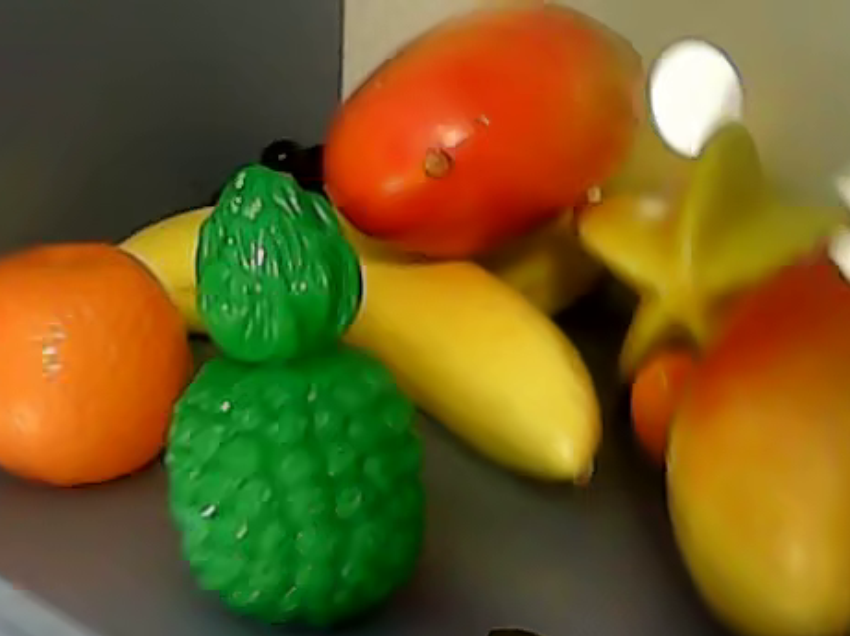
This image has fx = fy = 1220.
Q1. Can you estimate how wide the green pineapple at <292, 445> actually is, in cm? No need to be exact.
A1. about 4 cm

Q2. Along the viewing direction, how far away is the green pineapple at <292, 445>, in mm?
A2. about 187 mm

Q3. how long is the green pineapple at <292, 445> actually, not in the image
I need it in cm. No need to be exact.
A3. about 7 cm

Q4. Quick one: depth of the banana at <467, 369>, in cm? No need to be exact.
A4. about 27 cm

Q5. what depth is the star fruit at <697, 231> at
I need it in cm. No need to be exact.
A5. about 27 cm

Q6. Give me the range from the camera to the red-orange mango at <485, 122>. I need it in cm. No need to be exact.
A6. about 27 cm

